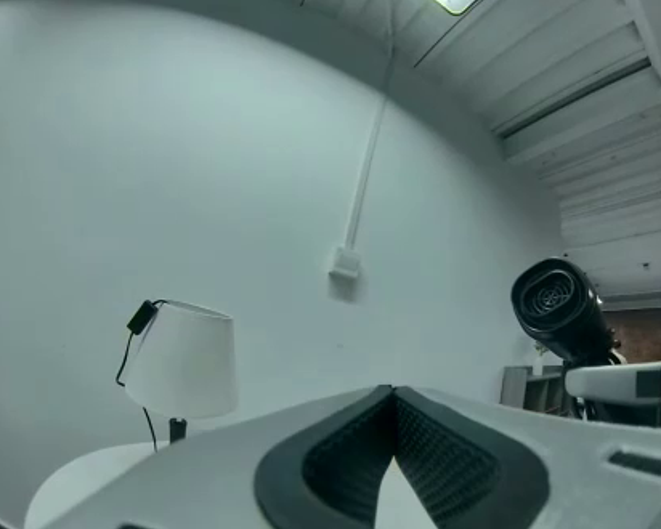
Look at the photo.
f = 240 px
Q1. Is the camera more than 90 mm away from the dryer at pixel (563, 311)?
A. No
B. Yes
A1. B.

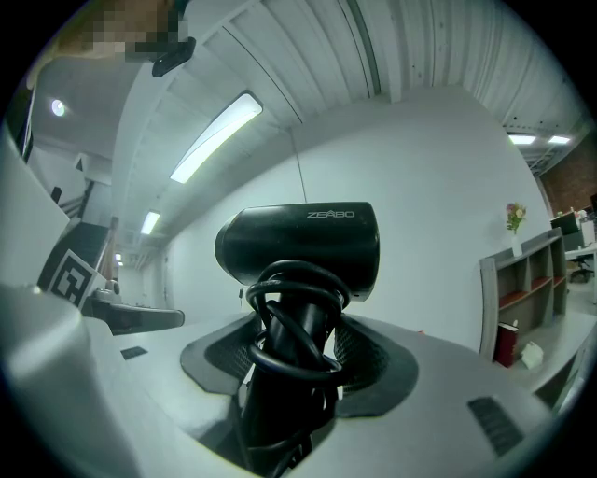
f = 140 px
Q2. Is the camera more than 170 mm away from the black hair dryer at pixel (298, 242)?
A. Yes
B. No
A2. B.

